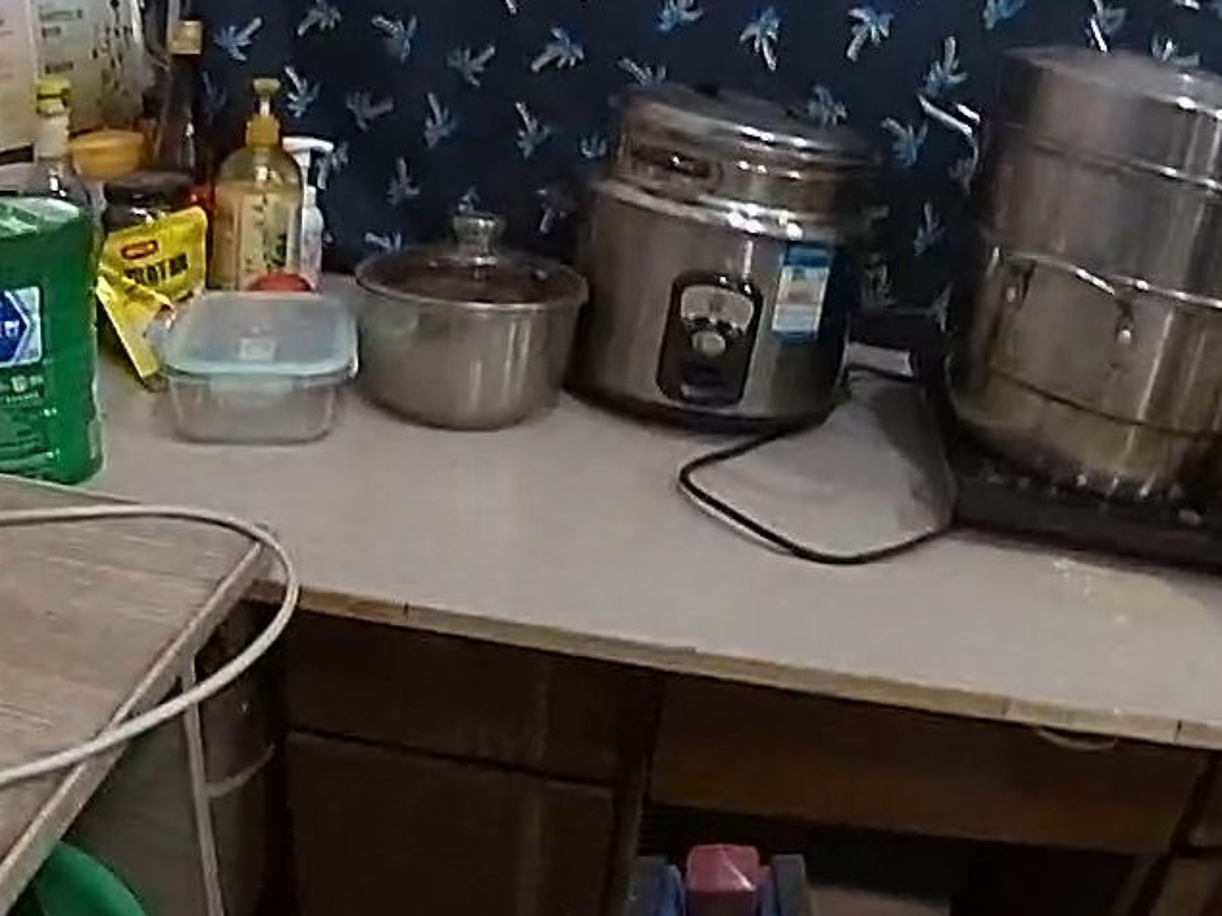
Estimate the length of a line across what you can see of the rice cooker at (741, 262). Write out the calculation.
Real size ≈ 22.9 cm
Edges: (584, 230), (859, 287)
Apparent size = √((859 - 584)² + (287 - 230)²) = 281 px
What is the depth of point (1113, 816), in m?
0.87
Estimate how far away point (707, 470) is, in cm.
90.3
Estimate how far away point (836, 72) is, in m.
1.06
